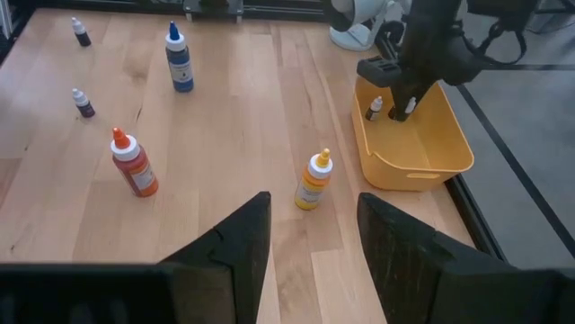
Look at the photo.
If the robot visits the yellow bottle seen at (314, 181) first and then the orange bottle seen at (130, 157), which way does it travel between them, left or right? Left
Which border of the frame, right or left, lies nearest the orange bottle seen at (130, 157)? Left
